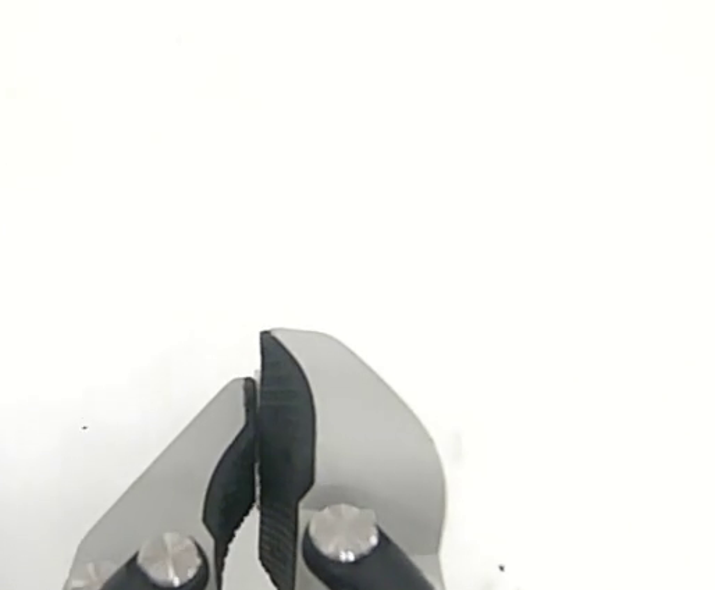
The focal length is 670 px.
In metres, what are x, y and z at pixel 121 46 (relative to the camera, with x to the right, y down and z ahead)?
(-0.064, -0.070, 0.181)

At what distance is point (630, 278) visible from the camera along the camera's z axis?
0.20 meters

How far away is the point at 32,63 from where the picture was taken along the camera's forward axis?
0.17m

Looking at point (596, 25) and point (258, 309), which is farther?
point (596, 25)

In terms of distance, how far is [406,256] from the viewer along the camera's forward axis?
186 millimetres

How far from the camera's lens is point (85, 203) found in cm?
16.5

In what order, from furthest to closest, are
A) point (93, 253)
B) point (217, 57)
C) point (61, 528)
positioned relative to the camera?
1. point (217, 57)
2. point (93, 253)
3. point (61, 528)

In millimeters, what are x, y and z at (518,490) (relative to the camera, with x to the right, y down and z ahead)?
(40, 48, 175)

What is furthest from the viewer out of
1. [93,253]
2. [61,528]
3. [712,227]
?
[712,227]

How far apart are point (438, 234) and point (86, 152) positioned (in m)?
0.10

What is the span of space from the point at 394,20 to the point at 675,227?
0.330ft

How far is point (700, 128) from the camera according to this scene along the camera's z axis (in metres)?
0.23

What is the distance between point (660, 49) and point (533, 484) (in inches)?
5.65

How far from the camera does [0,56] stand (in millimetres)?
171

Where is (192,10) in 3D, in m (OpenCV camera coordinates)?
(-0.046, -0.081, 0.191)

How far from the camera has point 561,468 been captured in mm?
180

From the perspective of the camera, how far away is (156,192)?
0.562ft

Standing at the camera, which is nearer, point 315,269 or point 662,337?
point 315,269

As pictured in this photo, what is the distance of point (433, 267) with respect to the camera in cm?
18.7

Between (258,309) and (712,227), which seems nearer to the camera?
(258,309)

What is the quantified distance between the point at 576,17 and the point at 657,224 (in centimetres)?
6.9

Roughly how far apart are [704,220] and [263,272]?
5.20 inches

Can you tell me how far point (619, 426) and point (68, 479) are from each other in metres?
0.14
